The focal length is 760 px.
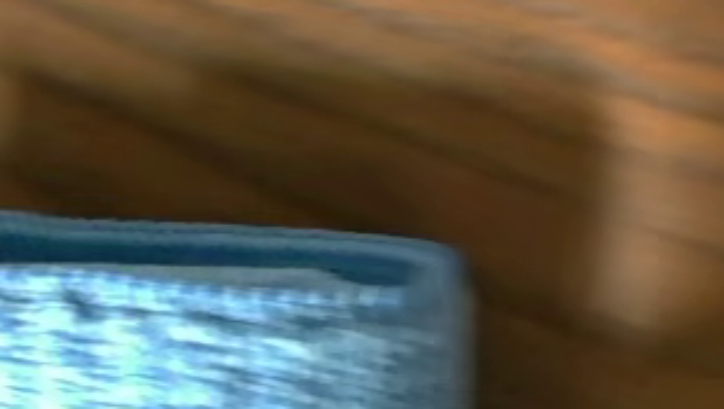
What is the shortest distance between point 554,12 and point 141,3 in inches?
2.43

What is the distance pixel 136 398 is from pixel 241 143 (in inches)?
1.61

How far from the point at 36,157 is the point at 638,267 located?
0.324 feet

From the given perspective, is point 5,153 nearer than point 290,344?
No

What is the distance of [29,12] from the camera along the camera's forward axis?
131 millimetres

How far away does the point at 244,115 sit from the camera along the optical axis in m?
0.117

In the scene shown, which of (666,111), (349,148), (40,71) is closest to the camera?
(666,111)

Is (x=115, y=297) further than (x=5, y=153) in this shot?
No

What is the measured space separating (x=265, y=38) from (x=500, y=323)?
52 millimetres

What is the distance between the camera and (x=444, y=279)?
4.06 inches

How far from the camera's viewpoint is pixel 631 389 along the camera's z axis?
0.098m

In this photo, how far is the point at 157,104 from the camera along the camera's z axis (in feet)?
0.405

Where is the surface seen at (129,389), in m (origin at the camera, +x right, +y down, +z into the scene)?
(-0.034, 0.028, 0.118)

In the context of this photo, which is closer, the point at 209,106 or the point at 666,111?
the point at 666,111

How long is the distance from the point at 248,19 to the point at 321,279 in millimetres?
38

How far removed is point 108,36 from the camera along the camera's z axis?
12.5 centimetres

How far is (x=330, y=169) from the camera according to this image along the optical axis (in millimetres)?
112

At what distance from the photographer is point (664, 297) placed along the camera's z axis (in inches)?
3.69

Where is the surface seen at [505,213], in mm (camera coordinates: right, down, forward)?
(20, 1, 102)

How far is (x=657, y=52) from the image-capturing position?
90 mm

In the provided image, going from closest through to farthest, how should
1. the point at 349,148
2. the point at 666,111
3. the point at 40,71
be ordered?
the point at 666,111 → the point at 349,148 → the point at 40,71

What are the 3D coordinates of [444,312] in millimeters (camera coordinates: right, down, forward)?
(12, 15, 103)

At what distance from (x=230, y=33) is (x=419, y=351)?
53 mm
